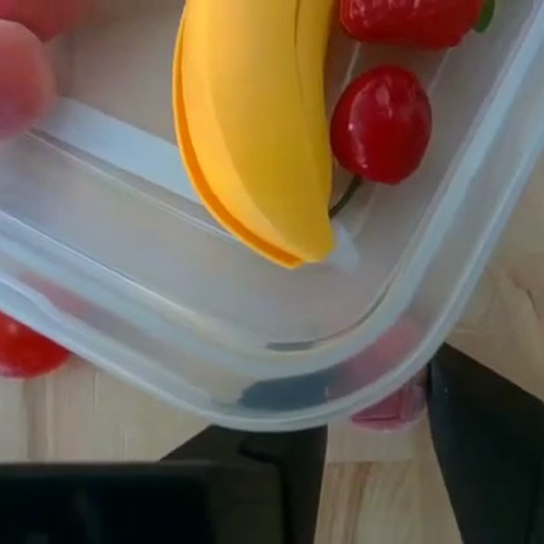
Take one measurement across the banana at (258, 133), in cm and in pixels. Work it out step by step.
Actual size ≈ 3.4 cm
Endpoints: (177, 133), (327, 133)
Size in the image = 327 − 177 = 150 px
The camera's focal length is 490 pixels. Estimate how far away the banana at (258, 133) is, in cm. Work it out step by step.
Depth = focal length × actual size ÷ size in the image = 490 × 3.4 ÷ 150 = 11.1 cm
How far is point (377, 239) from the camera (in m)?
0.13
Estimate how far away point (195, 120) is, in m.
0.10
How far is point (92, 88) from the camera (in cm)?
14.2
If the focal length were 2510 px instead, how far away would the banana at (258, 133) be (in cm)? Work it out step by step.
Depth = focal length × actual size ÷ size in the image = 2510 × 3.4 ÷ 150 = 56.9 cm
